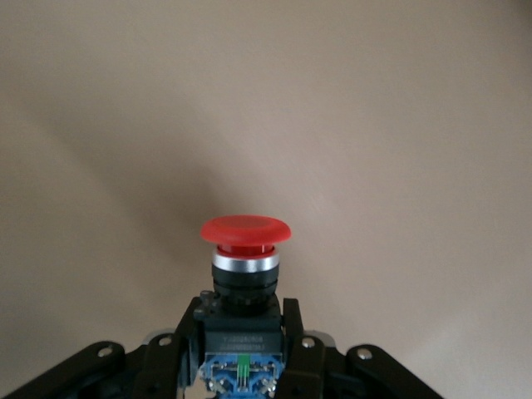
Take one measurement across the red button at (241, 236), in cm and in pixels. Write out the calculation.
Physical size ≈ 3.7 cm
Opposite edges: (202, 236), (289, 236)
Apparent size = 289 − 202 = 87 px
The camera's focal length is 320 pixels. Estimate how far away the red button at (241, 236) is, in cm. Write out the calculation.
Distance from the camera = focal length × physical size / apparent size = 320 × 3.7 / 87 = 13.6 cm
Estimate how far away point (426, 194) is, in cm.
29.6
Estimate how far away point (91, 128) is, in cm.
26.7
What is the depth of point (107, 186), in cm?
27.3
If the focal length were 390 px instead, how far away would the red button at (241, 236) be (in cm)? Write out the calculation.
Distance from the camera = focal length × physical size / apparent size = 390 × 3.7 / 87 = 16.6 cm
